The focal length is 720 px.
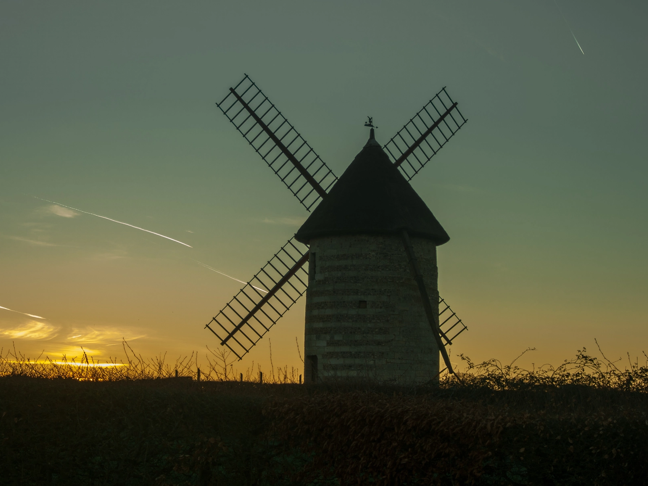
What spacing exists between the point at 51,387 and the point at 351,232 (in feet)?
27.3

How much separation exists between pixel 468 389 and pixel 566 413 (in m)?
4.85

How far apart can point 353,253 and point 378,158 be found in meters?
3.37

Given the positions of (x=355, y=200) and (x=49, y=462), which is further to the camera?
(x=355, y=200)

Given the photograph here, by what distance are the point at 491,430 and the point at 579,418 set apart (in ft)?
3.60

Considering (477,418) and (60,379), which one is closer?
(477,418)

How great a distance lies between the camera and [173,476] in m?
10.3

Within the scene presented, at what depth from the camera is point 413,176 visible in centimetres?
2198

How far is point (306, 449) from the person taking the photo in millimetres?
10389

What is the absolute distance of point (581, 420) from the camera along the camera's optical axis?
8970 mm

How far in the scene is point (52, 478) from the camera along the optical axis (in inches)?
407

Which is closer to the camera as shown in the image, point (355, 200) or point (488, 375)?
point (488, 375)

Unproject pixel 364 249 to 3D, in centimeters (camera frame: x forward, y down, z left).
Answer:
(1780, 15, -100)

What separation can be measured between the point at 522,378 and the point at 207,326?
9761 mm

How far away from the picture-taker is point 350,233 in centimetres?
1793

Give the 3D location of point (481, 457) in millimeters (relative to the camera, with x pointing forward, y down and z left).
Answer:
(8987, 2663, -1959)

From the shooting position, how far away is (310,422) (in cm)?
1052

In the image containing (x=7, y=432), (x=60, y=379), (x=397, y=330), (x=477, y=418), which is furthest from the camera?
(x=397, y=330)

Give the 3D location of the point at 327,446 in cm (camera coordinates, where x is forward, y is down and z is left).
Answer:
(1020, 287, -5)

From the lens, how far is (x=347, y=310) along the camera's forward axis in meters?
17.6

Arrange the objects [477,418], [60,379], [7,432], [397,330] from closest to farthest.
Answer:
[477,418] < [7,432] < [60,379] < [397,330]

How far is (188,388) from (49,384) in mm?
2368

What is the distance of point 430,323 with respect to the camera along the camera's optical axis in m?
17.8
